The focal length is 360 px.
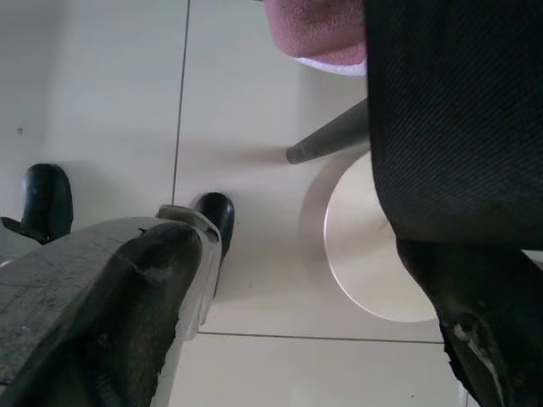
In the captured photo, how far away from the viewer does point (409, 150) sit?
0.063m

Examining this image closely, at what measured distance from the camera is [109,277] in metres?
0.065

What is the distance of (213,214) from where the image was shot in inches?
23.10

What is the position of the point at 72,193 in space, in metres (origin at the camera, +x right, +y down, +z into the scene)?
(-0.322, -0.017, 0.588)

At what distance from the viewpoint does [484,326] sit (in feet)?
0.214

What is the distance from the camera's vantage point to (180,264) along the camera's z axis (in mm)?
85

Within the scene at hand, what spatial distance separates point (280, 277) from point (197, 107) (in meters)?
0.322

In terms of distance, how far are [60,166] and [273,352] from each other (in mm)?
476

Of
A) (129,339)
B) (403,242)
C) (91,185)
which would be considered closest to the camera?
(129,339)

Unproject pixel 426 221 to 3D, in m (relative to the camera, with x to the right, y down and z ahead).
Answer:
(0.030, 0.004, 0.070)

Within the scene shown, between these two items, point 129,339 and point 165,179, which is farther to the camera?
point 165,179

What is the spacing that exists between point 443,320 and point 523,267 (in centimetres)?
2.2

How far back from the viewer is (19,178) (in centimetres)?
57.3

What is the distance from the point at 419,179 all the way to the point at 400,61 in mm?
21

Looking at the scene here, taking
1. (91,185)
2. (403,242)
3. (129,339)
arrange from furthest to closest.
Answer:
(91,185)
(403,242)
(129,339)

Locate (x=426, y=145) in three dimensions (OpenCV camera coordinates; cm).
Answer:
(2.6, -1.0, 6.1)

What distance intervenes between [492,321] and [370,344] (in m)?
0.659

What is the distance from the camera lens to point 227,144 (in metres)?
0.605

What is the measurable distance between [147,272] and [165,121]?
0.560 meters

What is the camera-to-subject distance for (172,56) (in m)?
0.583

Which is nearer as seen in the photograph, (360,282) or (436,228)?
(436,228)

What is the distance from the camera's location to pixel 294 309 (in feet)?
2.122
